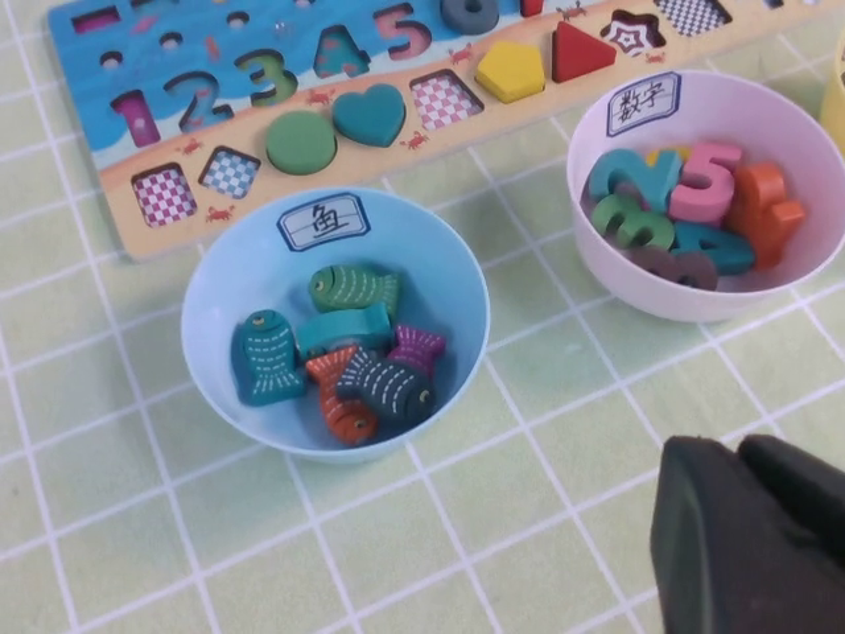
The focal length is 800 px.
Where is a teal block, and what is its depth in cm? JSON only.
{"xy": [347, 330], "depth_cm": 32.4}
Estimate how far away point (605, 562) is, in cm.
30.0
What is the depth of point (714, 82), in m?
0.356
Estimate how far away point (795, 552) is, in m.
0.078
